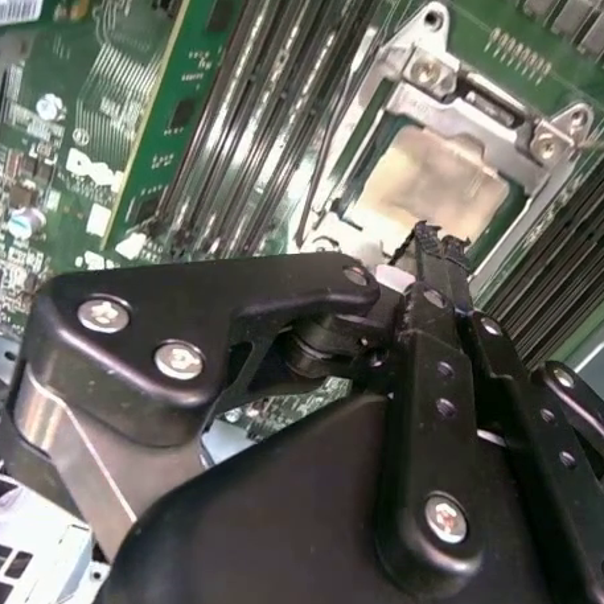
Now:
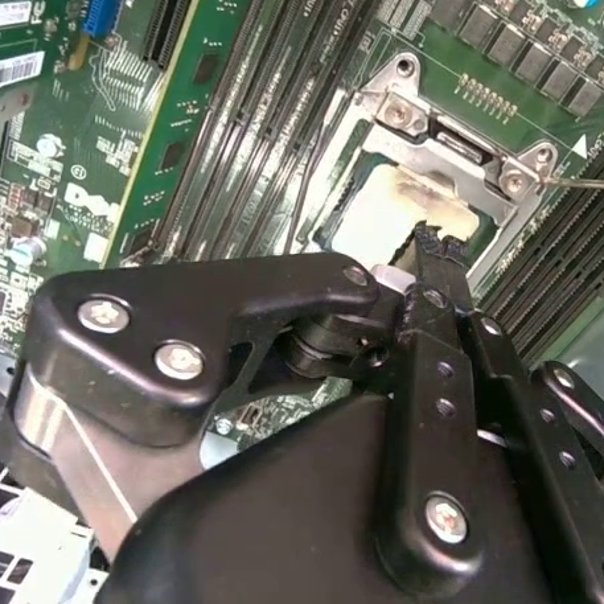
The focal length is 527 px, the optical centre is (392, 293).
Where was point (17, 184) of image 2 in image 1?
[15, 150]
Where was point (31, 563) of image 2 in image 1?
[30, 557]
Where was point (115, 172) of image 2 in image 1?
[120, 137]
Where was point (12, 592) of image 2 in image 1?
[10, 587]
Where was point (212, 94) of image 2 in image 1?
[225, 48]
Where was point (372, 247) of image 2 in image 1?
[395, 220]
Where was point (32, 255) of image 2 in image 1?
[31, 228]
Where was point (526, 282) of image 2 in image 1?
[556, 257]
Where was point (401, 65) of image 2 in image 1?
[428, 18]
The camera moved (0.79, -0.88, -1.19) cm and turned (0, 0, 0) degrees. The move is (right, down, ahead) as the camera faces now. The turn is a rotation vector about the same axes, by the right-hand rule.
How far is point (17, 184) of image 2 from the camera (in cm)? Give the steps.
Same point in image 1: (15, 150)
Lens distortion: too large to triangulate
Depth by eye ≈ 18.6 cm
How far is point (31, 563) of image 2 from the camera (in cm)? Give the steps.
Same point in image 1: (30, 557)
Lens distortion: too large to triangulate
Depth by eye ≈ 23.0 cm
